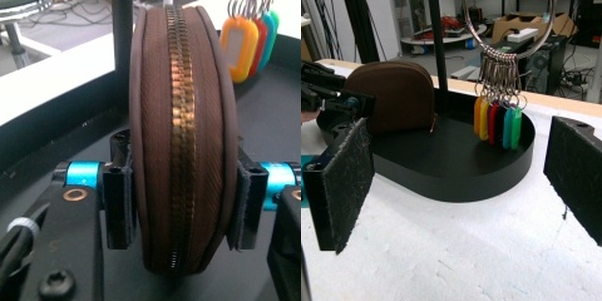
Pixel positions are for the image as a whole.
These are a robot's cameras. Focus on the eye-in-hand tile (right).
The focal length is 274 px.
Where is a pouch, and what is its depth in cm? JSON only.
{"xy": [391, 97], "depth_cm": 32.9}
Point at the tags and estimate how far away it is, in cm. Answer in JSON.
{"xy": [498, 126], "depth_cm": 29.1}
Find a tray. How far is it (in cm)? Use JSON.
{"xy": [454, 169], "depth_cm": 28.6}
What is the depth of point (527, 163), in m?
0.26
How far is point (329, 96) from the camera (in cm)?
29.7
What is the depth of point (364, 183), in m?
0.10
